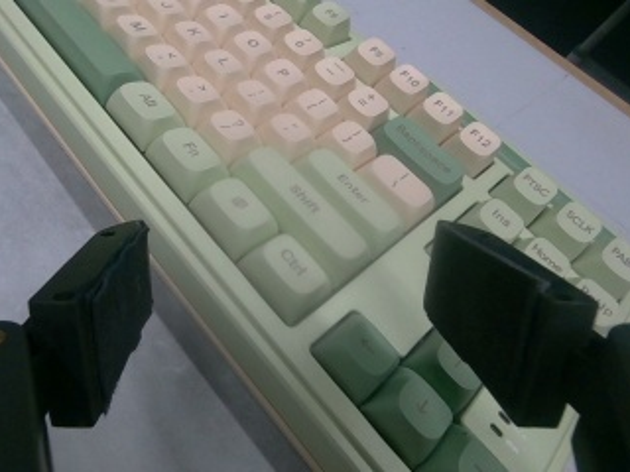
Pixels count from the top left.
The Ctrl key at (284,274): how wide (m)? No need to be exact. Number only.
=> 0.02
How far back from the lens is the Ctrl key at (284,274) (m)? No need to be exact. Number only.
=> 0.12
